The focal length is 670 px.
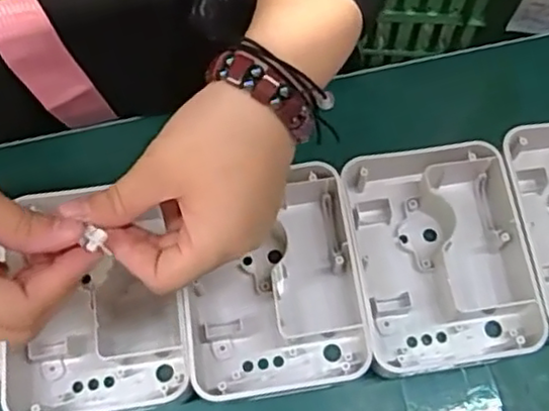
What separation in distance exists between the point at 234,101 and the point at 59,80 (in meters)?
0.156

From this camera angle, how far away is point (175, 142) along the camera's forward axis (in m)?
0.286

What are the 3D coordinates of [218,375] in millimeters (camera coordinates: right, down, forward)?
(-32, 98, 390)

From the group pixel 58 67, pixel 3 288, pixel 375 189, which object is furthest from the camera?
pixel 375 189

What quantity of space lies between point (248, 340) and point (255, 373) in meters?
0.019

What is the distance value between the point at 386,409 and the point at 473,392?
2.04 inches

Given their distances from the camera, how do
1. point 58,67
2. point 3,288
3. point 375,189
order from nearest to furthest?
point 3,288, point 58,67, point 375,189

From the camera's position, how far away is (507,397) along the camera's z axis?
14.96 inches

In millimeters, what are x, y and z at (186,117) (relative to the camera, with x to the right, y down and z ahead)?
(-37, -37, 286)

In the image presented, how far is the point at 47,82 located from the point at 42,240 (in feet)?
0.442

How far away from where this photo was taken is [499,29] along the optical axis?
0.583 meters

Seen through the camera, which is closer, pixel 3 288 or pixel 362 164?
pixel 3 288

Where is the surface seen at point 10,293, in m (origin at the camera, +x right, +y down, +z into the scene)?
(-0.104, 0.035, 0.270)

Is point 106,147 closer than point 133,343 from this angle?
No

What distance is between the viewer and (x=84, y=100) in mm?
415

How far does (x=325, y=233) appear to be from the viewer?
0.418 m

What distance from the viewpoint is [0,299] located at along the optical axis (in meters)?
0.268

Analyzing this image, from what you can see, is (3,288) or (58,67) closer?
(3,288)

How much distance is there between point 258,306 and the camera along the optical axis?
1.323ft

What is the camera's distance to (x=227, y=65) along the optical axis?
0.915 feet

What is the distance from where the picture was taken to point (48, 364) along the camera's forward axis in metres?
0.394

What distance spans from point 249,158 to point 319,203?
14.3 centimetres

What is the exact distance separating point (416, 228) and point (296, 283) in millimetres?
84
